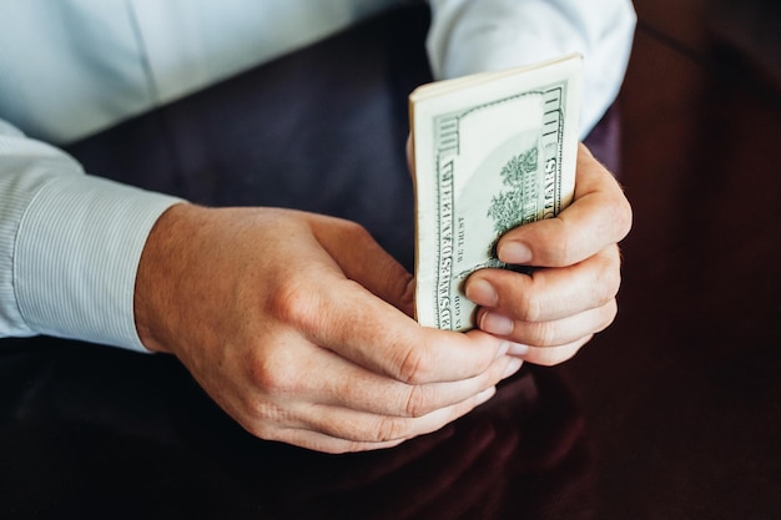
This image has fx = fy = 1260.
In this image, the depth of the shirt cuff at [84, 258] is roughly 57.2 centimeters.
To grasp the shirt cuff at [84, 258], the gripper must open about 7.4 centimeters.
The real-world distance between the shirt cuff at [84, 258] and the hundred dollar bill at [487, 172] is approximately 19.9 centimeters.
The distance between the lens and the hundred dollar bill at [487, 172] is 48.8 centimeters.
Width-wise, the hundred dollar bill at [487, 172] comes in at 6.4 centimeters.
